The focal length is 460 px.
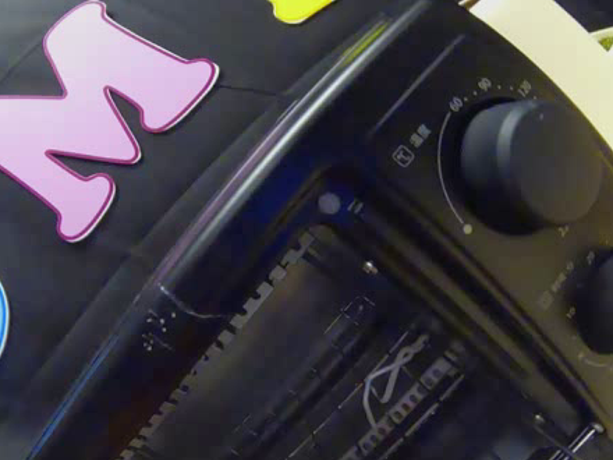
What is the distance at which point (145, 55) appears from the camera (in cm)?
62.9

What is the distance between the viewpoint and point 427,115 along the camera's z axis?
3.95 inches

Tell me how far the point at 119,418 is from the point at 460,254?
3.72 inches

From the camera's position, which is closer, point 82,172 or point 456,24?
point 456,24

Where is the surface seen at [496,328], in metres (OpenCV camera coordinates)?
(0.053, 0.028, 0.115)

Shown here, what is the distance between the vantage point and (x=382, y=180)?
9.9 cm

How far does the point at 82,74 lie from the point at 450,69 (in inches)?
26.26

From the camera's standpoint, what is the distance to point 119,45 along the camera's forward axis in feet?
2.033

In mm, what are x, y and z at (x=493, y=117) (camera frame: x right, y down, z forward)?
(44, -32, 99)

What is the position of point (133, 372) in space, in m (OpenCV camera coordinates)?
(-0.040, 0.037, 0.095)

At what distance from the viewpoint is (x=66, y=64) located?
60.0 cm

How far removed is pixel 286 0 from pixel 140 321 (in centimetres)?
75.7

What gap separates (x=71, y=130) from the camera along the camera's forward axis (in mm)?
600

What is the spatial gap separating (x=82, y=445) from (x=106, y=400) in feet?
0.060

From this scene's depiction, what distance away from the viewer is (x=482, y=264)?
0.106 m

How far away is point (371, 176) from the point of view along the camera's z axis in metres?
0.098

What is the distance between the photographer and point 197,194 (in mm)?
634

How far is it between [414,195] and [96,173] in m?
0.606

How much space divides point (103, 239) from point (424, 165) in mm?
590

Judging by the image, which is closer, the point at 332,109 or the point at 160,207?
the point at 332,109
